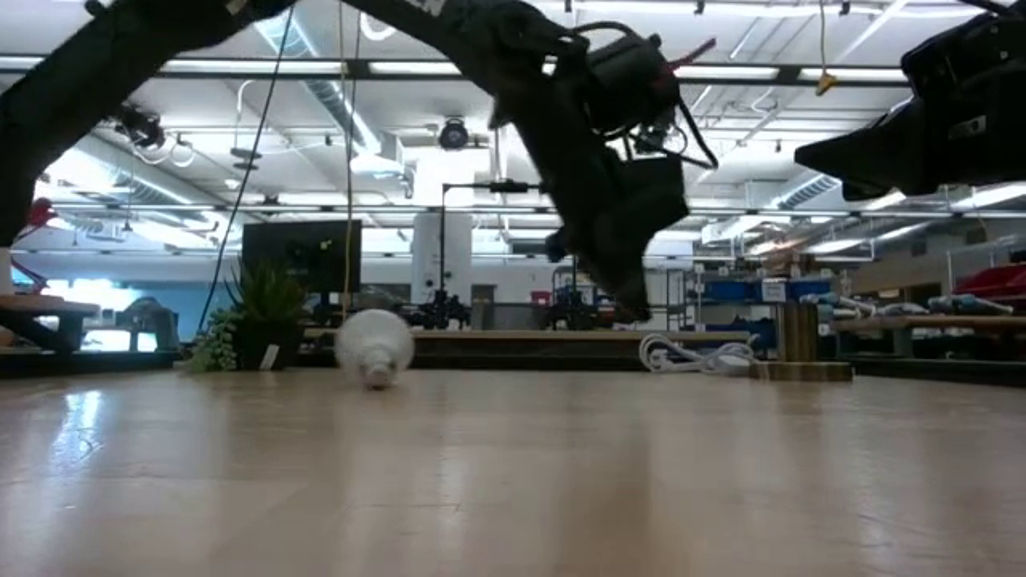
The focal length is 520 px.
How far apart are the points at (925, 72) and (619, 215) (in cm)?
26.8
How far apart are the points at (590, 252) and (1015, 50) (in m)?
0.312
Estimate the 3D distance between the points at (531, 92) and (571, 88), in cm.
3.4
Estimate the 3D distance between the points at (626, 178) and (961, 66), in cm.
23.9
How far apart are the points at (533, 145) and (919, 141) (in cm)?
27.1
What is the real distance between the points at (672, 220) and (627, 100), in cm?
12.4
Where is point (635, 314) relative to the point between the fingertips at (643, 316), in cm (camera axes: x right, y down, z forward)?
-0.9, -0.2, -0.8
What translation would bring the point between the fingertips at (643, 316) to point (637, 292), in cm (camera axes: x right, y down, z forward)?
-0.9, -2.1, -1.3
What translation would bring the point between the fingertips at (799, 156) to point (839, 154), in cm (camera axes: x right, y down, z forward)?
2.1, 0.3, -1.6
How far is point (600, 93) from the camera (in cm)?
42.3
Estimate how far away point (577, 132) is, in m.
0.412
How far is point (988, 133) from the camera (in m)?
0.309
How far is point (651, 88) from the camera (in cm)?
42.4
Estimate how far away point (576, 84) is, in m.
0.428
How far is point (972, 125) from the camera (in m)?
0.329
